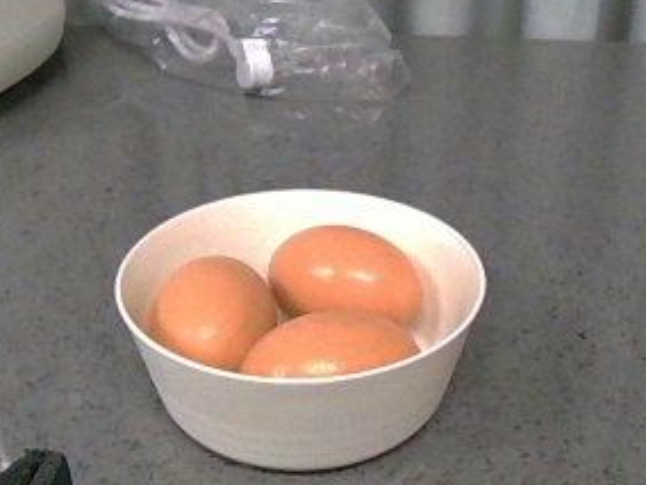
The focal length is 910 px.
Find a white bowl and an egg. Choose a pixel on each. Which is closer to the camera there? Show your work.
White bowl: at (253, 420), depth ≈ 26.1 cm
Egg: at (330, 267), depth ≈ 31.7 cm
Compare the depths: 26.1 < 31.7
Closer to the camera: white bowl
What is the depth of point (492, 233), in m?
0.423
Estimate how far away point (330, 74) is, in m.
0.576
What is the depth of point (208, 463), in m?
0.288
